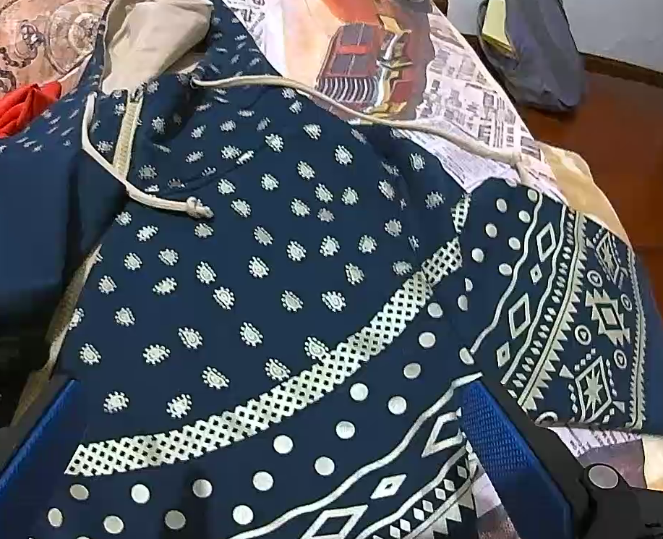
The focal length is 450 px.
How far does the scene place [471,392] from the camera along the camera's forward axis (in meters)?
0.111

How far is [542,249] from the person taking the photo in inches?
9.32

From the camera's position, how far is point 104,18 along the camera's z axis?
38.4 cm

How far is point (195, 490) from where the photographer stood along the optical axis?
0.153 metres

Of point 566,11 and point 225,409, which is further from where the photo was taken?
point 566,11

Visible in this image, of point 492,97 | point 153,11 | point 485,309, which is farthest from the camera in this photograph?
point 492,97

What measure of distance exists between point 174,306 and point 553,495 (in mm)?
184

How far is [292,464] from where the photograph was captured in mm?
166

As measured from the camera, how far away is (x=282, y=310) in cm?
21.2

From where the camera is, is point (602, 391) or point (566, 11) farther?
point (566, 11)

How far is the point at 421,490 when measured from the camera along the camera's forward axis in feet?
0.513

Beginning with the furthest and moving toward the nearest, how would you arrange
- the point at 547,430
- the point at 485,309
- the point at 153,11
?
the point at 153,11
the point at 485,309
the point at 547,430

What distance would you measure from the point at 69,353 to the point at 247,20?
1.275 feet

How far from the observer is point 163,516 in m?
0.143

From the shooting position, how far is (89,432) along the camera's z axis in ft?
0.526

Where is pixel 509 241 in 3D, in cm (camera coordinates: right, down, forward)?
(10.1, -1.5, 23.9)

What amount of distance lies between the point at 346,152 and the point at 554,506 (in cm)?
23.2

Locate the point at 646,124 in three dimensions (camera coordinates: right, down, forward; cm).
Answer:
(115.9, -49.9, 125.4)

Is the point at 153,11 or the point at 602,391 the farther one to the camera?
the point at 153,11

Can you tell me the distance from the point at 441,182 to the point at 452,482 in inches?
6.25

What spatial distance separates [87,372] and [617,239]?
13.07 inches

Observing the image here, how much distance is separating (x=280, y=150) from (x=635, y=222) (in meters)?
1.117

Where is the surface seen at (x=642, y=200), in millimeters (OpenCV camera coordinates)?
(898, -186, 1036)
